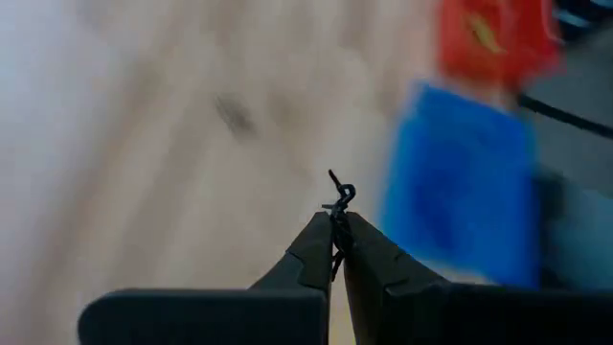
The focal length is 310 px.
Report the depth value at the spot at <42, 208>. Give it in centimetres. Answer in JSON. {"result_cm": 24.4}
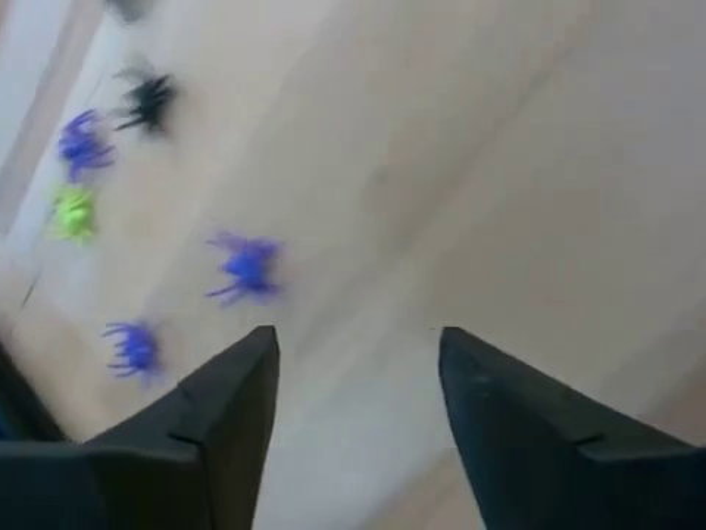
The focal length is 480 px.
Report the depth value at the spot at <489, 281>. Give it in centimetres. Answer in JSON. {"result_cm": 14.1}
